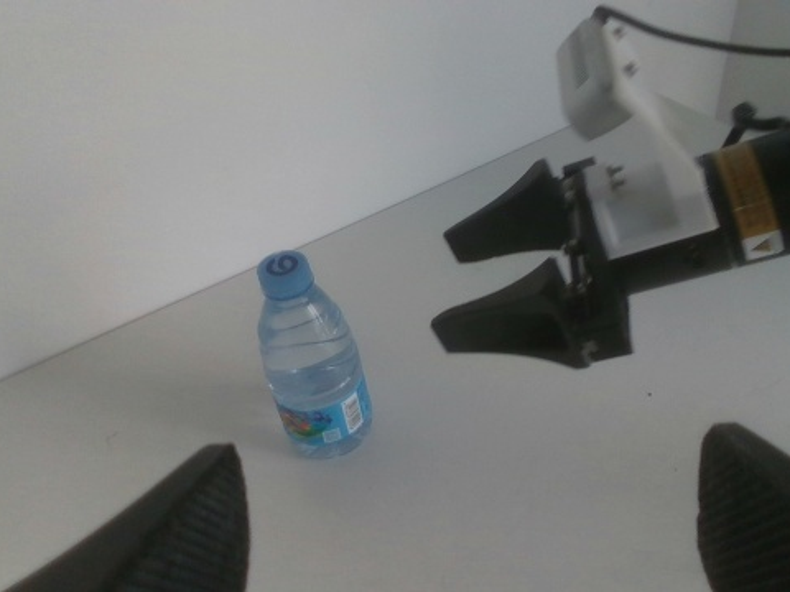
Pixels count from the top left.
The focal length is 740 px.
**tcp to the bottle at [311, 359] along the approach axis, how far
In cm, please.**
approx. 33.8 centimeters

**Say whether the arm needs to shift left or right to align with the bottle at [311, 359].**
left

